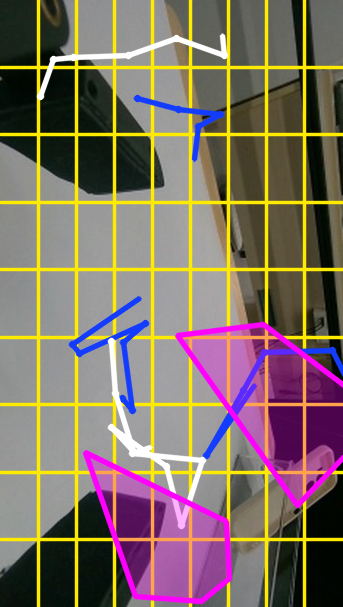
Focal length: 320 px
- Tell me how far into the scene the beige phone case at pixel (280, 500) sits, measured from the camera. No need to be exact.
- 15 inches.
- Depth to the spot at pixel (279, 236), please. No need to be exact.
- 56 inches.
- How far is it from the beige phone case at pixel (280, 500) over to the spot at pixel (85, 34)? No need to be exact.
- 20 inches.
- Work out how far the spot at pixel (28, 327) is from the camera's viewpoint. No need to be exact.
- 7 inches.
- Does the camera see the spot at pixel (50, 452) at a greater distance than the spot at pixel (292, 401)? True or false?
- False.
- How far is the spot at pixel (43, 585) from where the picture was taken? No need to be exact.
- 3 inches.
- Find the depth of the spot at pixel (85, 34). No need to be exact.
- 9 inches.
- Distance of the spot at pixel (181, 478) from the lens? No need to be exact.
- 12 inches.
